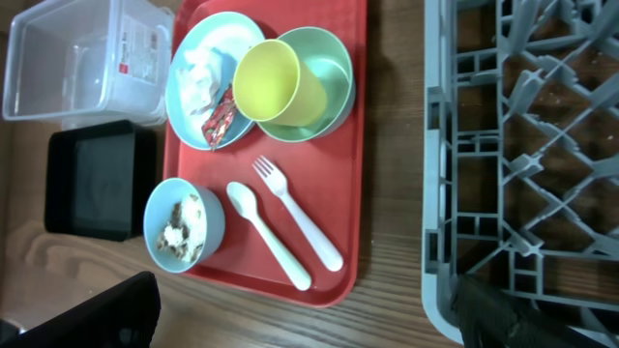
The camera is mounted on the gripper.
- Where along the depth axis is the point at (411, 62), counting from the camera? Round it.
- 32 centimetres
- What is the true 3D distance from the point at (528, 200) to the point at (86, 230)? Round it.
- 67 centimetres
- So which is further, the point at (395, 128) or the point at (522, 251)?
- the point at (395, 128)
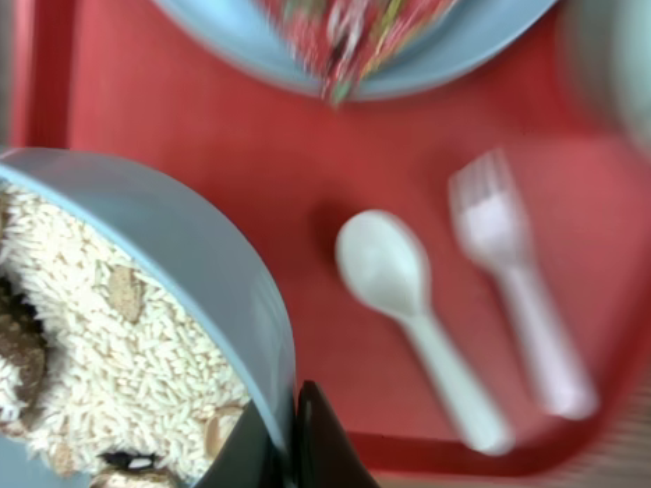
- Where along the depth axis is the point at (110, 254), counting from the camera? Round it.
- 10 centimetres
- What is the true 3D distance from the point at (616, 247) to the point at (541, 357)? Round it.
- 7 centimetres
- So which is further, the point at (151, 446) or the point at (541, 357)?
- the point at (541, 357)
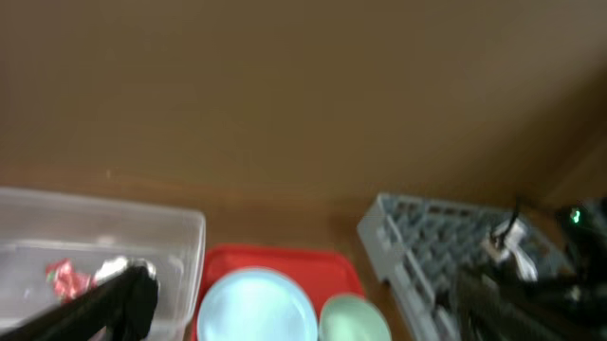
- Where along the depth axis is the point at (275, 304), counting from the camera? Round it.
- 51 centimetres
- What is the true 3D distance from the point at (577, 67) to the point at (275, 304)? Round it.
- 81 centimetres
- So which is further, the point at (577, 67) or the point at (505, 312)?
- the point at (577, 67)
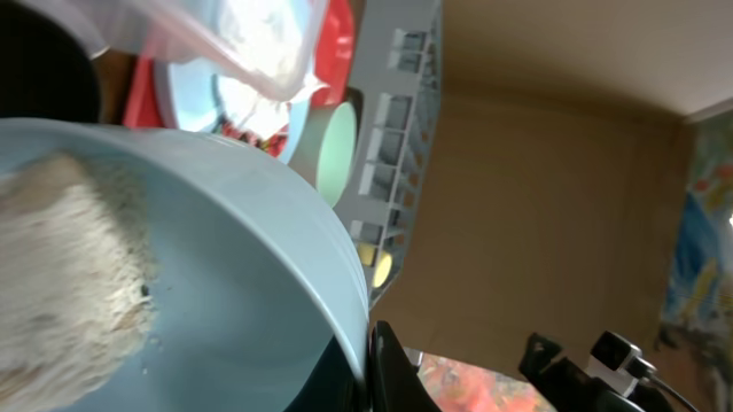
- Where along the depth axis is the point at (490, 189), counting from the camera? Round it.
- 108 centimetres
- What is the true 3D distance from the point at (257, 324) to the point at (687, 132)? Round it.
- 126 centimetres
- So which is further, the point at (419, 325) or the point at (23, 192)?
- the point at (419, 325)
